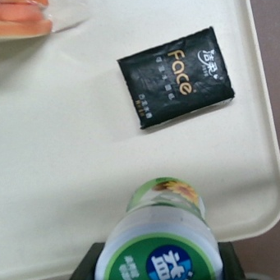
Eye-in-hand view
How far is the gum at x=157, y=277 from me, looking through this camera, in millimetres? 126
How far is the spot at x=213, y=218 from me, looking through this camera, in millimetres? 258
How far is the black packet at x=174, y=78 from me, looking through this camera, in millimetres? 226
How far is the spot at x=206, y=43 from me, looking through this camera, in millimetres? 221
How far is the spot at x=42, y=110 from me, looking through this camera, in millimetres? 273
